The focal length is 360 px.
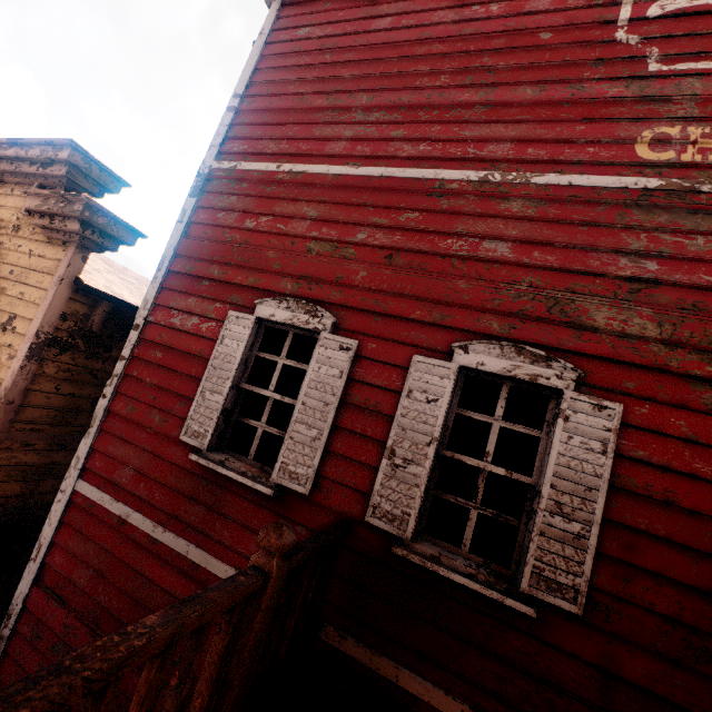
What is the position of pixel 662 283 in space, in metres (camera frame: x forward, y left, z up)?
(2.58, -2.22, 0.53)

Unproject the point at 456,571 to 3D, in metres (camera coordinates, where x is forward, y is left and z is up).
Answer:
(2.45, -0.69, -1.48)

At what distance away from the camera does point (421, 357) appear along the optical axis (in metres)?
2.94

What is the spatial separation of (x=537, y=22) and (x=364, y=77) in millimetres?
1779

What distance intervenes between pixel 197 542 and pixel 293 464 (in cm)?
118

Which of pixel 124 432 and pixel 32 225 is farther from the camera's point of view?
pixel 32 225

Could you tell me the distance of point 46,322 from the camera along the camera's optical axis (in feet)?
15.0

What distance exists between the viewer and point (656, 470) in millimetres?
2328

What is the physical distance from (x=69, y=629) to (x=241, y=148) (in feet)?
17.7

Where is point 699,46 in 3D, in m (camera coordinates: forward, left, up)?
(2.94, -2.83, 2.55)

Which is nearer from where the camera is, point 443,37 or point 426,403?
point 426,403

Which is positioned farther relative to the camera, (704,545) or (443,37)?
(443,37)

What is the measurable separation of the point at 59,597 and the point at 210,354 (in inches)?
111

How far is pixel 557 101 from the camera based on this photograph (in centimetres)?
322

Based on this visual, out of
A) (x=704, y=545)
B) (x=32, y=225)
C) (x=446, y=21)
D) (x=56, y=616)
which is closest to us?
(x=704, y=545)

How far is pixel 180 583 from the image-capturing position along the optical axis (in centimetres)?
317

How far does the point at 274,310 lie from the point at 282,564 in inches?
92.7

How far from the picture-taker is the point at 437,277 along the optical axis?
3.12 m

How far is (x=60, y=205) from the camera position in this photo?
14.9ft

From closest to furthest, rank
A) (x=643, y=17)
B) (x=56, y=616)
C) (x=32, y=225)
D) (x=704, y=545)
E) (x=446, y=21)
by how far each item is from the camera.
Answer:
(x=704, y=545) < (x=643, y=17) < (x=56, y=616) < (x=446, y=21) < (x=32, y=225)

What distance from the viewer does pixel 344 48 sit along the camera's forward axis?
426cm

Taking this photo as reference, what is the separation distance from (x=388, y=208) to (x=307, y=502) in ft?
9.24

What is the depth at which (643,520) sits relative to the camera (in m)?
2.28
